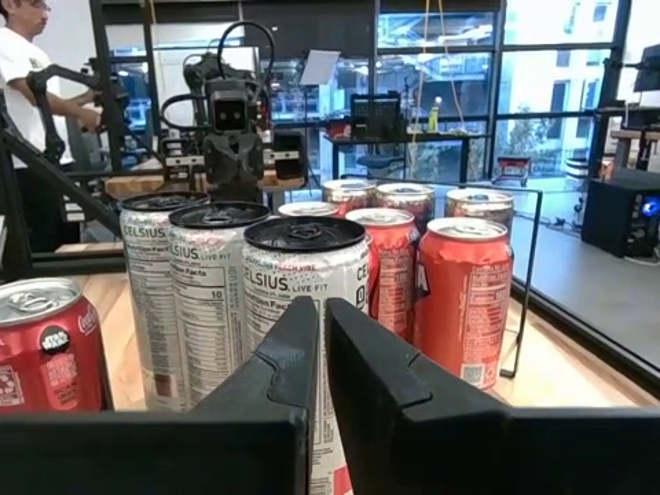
the spot at x=289, y=252 depth (from camera): 0.19 meters
distance camera to the spot at x=623, y=267: 3.26 meters
dist the spot at x=646, y=333 to the spot at x=289, y=252: 2.70 meters
farther from viewpoint the spot at x=646, y=333 vs the spot at x=475, y=359: The spot at x=646, y=333
the spot at x=345, y=138 depth from viewpoint: 4.56 meters
